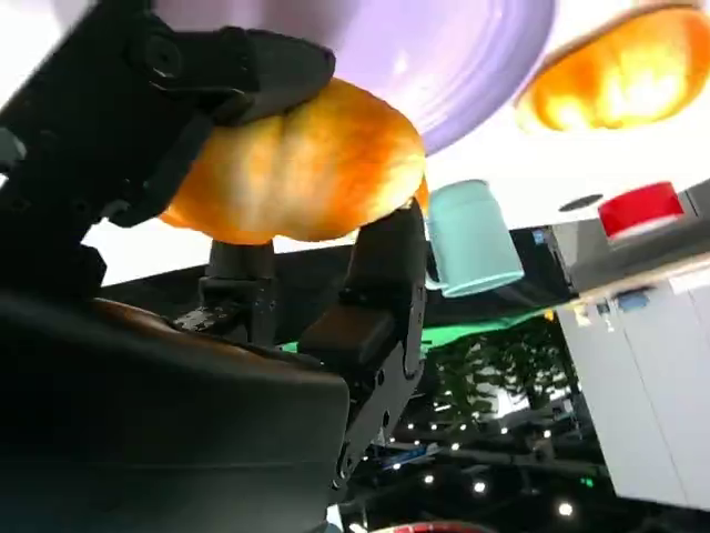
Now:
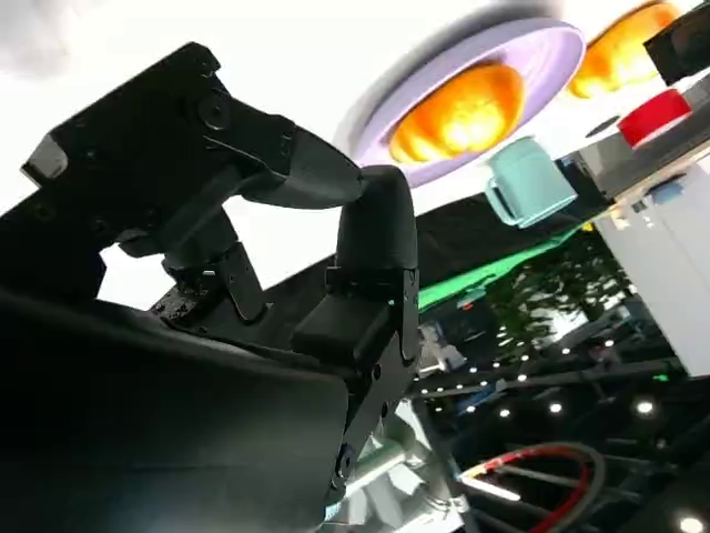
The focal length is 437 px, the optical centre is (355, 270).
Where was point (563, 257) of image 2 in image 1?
[521, 338]
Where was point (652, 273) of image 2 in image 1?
[601, 379]
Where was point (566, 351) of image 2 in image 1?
[504, 431]
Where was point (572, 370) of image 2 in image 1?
[505, 452]
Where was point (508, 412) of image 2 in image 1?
[432, 479]
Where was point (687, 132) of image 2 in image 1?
[665, 247]
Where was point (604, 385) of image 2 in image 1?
[531, 475]
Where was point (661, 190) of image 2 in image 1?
[628, 298]
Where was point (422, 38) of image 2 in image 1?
out of view
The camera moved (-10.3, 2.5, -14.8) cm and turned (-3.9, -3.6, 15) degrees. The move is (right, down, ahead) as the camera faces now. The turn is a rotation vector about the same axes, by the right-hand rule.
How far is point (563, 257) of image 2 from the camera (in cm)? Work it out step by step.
In image 1: (521, 338)
Lens distortion: small
Corrected for the turn = (521, 338) rotated by (3.9, 3.6, -15) degrees = (560, 260)
Shift in x = 560 − 563 = -3 px, too small to triangulate
Depth ≈ 409.2 cm
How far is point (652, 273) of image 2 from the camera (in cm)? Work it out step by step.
In image 1: (601, 379)
Lens distortion: small
Corrected for the turn = (601, 379) rotated by (3.9, 3.6, -15) degrees = (653, 279)
Shift in y = 279 − 273 = 6 px, too small to triangulate
Depth ≈ 232.6 cm
